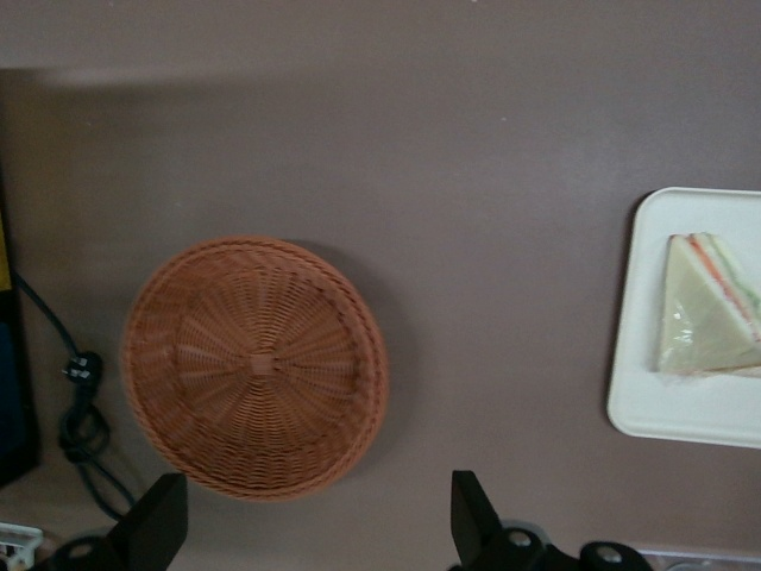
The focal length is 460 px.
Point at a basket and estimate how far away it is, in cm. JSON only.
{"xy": [255, 365], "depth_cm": 53.0}
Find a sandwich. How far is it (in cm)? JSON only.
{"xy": [711, 306], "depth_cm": 47.2}
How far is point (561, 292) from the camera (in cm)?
49.2
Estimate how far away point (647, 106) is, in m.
0.46
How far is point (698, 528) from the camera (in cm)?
51.1
